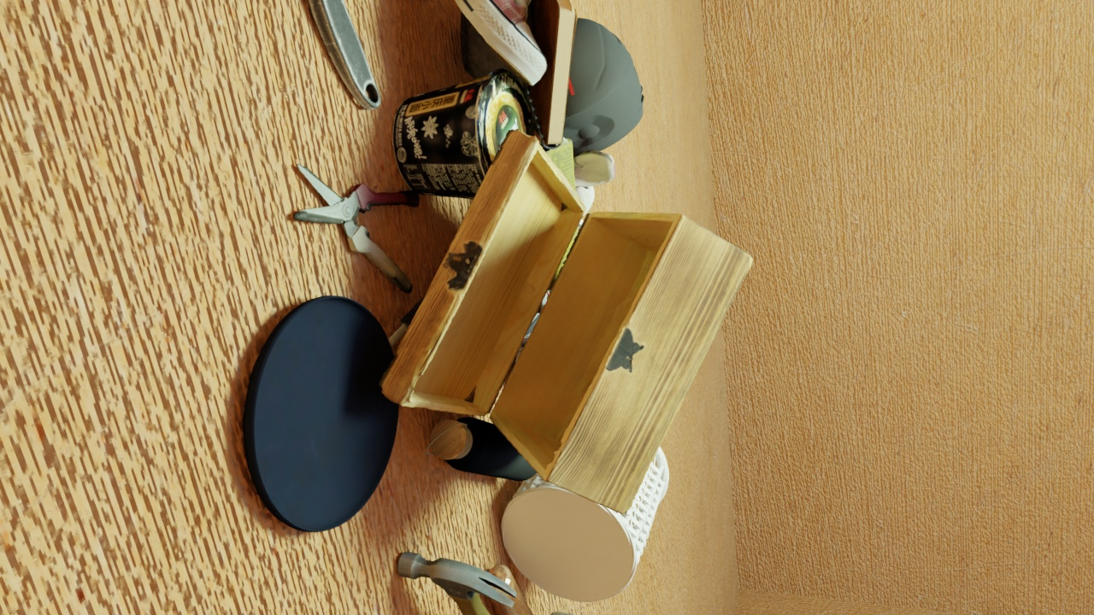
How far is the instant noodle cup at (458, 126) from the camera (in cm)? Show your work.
Edges: (396, 161), (536, 118)
Actual size across the line of sight ~ 15.3 cm
Apparent size = sqrt((536 - 396)**2 + (161 - 118)**2) = 146 px
Focal length ~ 780 px
Distance = focal length * actual size / apparent size = 780 * 15.3 / 146 = 81.7 cm
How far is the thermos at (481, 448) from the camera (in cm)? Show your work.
Edges: (427, 450), (536, 471)
Actual size across the line of sight ~ 13.0 cm
Apparent size = sqrt((536 - 427)**2 + (471 - 450)**2) = 111 px
Distance = focal length * actual size / apparent size = 780 * 13.0 / 111 = 91.4 cm
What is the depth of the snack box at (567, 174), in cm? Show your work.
Edges: (545, 147), (553, 283)
Actual size across the line of sight ~ 17.4 cm
Apparent size = sqrt((553 - 545)**2 + (283 - 147)**2) = 136 px
Distance = focal length * actual size / apparent size = 780 * 17.4 / 136 = 99.8 cm
